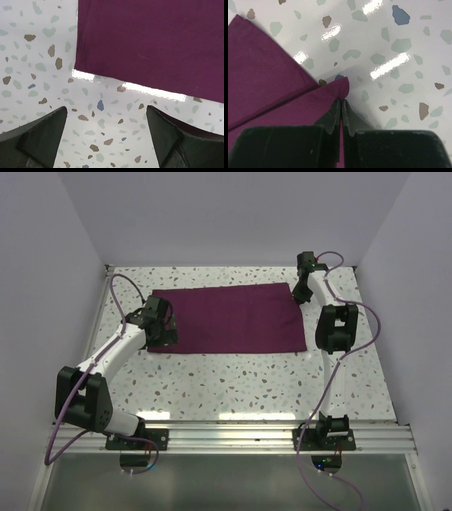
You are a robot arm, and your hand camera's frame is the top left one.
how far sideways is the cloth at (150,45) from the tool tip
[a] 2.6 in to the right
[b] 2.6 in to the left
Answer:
a
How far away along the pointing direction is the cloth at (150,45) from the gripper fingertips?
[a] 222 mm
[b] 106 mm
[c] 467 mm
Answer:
b
